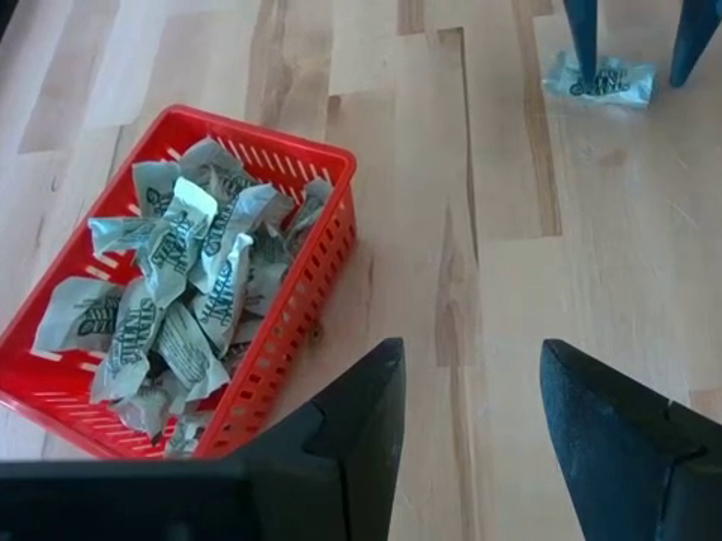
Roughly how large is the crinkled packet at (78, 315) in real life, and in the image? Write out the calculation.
Actual size ≈ 3.2 cm
Edge pixels: (71, 349), (86, 278)
Apparent size = √((86 − 71)² + (349 − 278)²) = 73 px
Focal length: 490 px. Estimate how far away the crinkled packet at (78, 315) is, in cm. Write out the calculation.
Depth = focal length × actual size / apparent size = 490 × 3.2 / 73 = 21.5 cm
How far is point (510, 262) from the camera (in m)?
0.244
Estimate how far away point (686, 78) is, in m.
0.263
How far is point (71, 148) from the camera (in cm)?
31.9
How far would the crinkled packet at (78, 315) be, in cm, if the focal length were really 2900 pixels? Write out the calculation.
Depth = focal length × actual size / apparent size = 2900 × 3.2 / 73 = 127.1 cm
